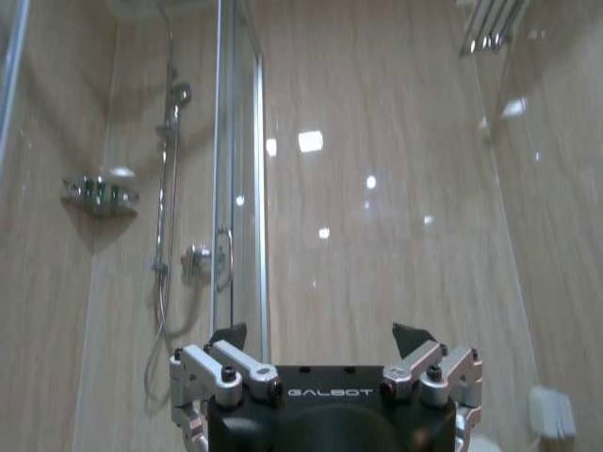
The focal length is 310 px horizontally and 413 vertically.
Along the camera's viewing axis, point <488, 362> is 1.16 m out.
Along the camera's viewing axis, point <513, 284> is 1.29 m out.
Along the camera's viewing axis, point <261, 306> is 1.35 m out.
Along the camera's viewing axis, point <79, 192> is 1.41 m out.
Along the camera's viewing axis, point <40, 432> is 1.20 m out.
Along the camera's viewing axis, point <225, 210> is 1.06 m out.
